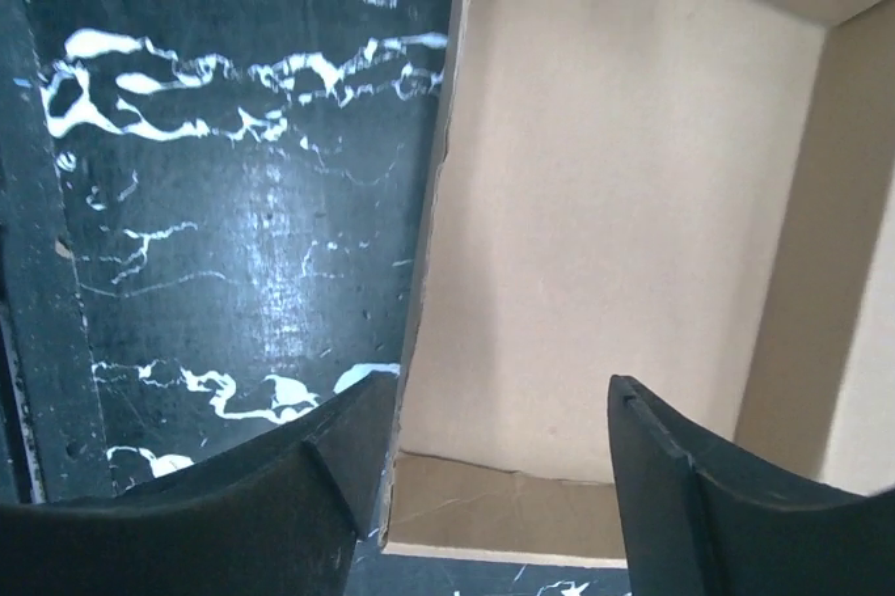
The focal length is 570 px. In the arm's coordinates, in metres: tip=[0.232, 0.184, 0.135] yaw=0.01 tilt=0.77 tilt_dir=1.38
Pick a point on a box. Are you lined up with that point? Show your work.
Box: at (685, 140)
Spot straight below the gripper: (457, 326)
Error right in the image ≈ 0.111 m
Error up in the image ≈ 0.087 m
Image right, in the arm's axes = (cos(yaw), sin(yaw)) = (cos(0.01), sin(0.01)) = (1.000, 0.010)
Image up, in the arm's axes = (-sin(yaw), cos(yaw)) = (-0.010, 1.000)
Move = error right * image right + error up * image up = 0.111 * (1.000, 0.010) + 0.087 * (-0.010, 1.000) = (0.110, 0.088) m
New position = tip + move = (0.232, 0.184) + (0.110, 0.088) = (0.342, 0.272) m
Distance to move = sqrt(0.110^2 + 0.088^2) = 0.141 m
Lined up (within 0.02 m)? 0.141 >= 0.02, so no
